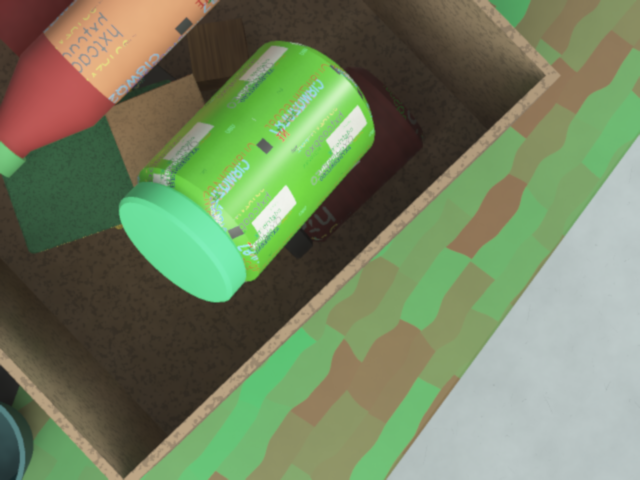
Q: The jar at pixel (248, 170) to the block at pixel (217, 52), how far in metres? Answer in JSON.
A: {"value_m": 0.219}
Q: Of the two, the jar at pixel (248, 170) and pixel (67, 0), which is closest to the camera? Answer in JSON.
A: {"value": "jar at pixel (248, 170)"}
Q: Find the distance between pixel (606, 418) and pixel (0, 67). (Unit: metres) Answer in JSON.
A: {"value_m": 1.069}
